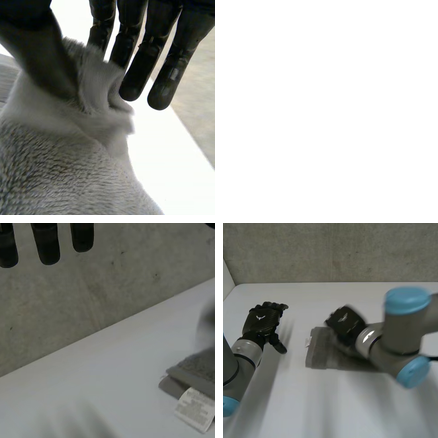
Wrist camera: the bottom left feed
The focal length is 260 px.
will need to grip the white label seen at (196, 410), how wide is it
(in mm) 41
